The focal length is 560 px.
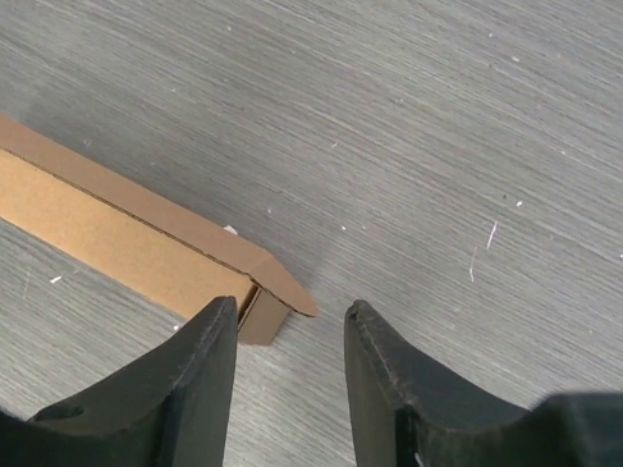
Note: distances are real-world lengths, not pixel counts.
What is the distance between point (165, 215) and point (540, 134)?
0.787ft

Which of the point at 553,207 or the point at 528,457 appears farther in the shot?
the point at 553,207

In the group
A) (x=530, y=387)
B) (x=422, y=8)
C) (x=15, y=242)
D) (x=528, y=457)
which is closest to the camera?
(x=528, y=457)

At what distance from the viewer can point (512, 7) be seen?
350 millimetres

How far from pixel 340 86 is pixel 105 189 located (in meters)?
0.190

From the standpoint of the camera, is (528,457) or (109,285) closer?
(528,457)

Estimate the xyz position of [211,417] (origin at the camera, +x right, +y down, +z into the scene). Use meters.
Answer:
(-0.020, 0.037, 0.109)

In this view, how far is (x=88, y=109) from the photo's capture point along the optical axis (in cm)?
34.4

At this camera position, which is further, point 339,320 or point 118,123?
point 118,123

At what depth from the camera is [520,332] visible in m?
0.312

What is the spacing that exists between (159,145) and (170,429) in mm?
286

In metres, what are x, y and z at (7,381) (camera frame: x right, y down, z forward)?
(-0.177, 0.086, 0.313)

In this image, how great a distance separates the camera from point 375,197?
1.078 feet

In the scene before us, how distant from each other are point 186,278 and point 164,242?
0.014 meters

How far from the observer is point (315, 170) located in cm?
33.3

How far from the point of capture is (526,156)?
331mm

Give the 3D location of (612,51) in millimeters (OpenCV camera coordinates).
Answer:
(184, -111, 343)

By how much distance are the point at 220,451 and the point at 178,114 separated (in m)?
0.261

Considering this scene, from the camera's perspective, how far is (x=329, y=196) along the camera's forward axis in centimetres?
32.9

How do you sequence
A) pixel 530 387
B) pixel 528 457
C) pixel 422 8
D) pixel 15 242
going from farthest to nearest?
pixel 422 8
pixel 15 242
pixel 530 387
pixel 528 457

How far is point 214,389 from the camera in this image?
4.37 inches

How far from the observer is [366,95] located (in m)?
0.341

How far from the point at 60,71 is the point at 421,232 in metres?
0.248
